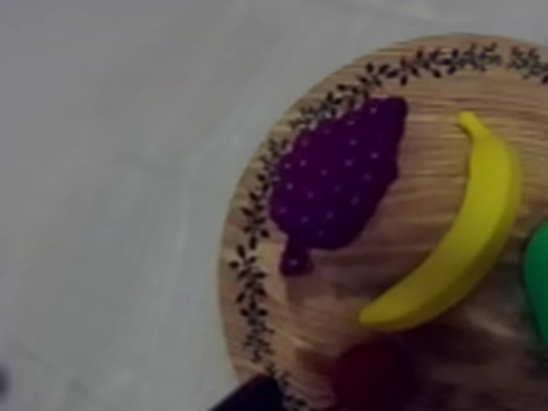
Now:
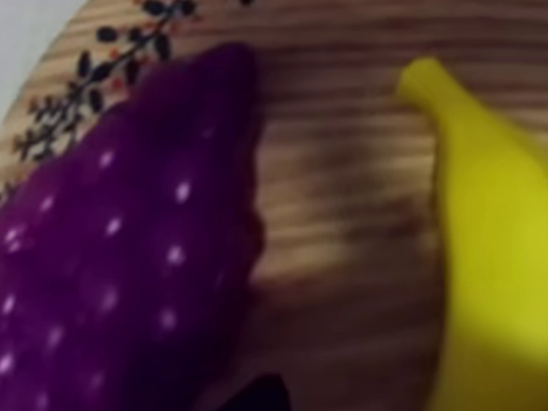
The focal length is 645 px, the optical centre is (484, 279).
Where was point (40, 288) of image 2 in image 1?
[320, 156]
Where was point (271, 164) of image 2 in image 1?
[405, 146]
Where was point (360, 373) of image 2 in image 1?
[429, 229]
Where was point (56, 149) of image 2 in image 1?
[311, 128]
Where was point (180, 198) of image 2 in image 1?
[378, 138]
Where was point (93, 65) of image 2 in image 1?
[334, 97]
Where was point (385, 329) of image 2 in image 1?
[442, 212]
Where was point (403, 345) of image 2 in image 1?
[448, 219]
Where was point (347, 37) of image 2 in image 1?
[440, 102]
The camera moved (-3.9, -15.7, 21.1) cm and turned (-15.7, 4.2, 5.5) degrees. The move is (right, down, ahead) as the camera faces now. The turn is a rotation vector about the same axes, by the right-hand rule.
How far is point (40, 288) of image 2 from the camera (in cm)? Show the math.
Same point in image 1: (320, 156)
Lens distortion: too large to triangulate
Depth ≈ 11.0 cm
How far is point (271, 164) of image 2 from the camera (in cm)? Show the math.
Same point in image 1: (405, 146)
Lens distortion: too large to triangulate
Depth ≈ 15.5 cm
